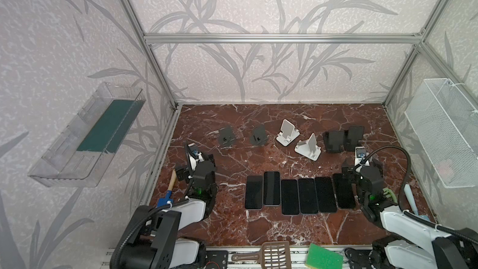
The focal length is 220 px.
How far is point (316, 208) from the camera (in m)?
0.88
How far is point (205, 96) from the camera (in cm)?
125.9
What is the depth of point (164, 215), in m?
0.49
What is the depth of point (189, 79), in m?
1.17
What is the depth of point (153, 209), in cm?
46.9
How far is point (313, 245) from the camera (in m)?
0.79
